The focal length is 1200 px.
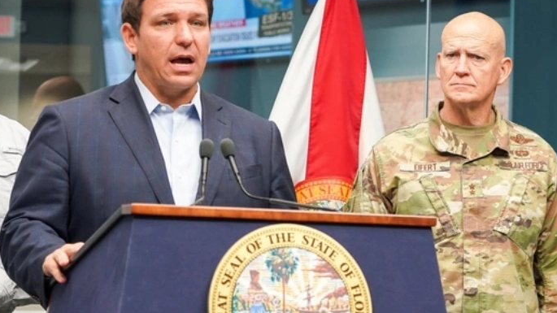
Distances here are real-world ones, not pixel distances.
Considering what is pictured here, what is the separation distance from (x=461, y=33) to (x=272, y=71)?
198 centimetres

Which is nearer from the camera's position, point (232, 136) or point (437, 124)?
point (232, 136)

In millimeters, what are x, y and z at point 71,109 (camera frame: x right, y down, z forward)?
(-362, -82, 2134)

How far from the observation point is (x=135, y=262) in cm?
153

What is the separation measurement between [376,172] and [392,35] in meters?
2.12

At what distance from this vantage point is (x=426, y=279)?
1.67 metres

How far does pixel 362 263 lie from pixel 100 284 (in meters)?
0.35

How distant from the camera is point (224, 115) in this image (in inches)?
86.4

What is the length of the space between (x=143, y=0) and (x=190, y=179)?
0.33 meters

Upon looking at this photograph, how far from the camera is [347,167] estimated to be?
3.79 m

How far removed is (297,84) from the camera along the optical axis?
3888mm

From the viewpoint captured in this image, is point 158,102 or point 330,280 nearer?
point 330,280

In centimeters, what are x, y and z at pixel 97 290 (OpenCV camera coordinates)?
(-24, 18, 163)

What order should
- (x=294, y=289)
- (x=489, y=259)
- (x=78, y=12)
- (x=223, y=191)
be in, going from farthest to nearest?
1. (x=78, y=12)
2. (x=489, y=259)
3. (x=223, y=191)
4. (x=294, y=289)

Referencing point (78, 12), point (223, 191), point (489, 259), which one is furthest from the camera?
point (78, 12)

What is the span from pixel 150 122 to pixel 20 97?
2473mm

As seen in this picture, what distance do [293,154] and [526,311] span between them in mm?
1340

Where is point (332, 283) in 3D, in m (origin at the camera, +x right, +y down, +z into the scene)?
(0.07, 0.17, 1.58)

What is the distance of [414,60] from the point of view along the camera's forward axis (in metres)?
4.76

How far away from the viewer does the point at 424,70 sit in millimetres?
4736

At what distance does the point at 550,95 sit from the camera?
4.70m

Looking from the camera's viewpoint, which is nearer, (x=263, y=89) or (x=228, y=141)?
(x=228, y=141)

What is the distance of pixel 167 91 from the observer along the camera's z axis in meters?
2.16
